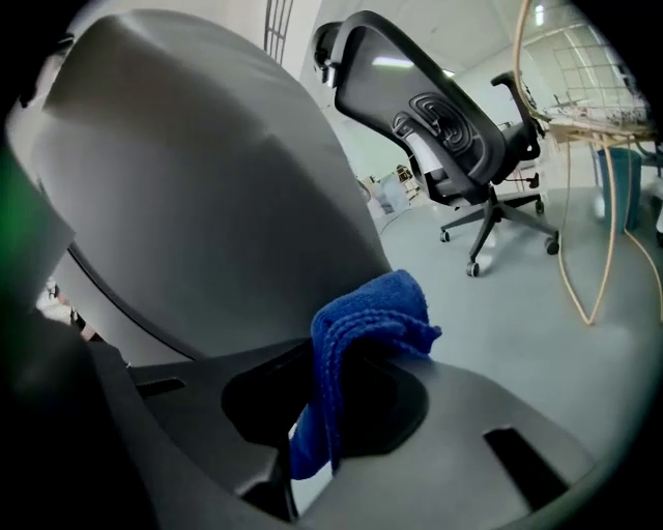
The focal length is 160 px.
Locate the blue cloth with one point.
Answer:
(357,320)

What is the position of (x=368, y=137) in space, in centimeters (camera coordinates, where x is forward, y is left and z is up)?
(322.2, -86.6, 311.3)

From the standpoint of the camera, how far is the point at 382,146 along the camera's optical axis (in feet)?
11.192

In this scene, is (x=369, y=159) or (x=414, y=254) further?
(x=369, y=159)

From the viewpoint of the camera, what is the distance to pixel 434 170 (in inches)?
19.90

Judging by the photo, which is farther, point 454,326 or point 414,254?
point 414,254

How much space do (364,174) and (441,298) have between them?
344.6 centimetres

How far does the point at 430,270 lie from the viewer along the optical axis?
757mm

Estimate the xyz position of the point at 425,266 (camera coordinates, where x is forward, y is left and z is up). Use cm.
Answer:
(81.3, -52.0, -2.1)

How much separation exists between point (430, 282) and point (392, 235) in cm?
93.8

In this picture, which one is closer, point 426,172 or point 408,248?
point 426,172

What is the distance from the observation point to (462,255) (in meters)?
0.682

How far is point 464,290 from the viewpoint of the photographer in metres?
0.520

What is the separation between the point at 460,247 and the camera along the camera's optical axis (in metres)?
0.737

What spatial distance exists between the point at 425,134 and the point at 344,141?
344.7 centimetres

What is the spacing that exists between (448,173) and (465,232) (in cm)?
61.1

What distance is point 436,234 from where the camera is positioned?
3.339 ft

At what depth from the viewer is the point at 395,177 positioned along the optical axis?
2.920m
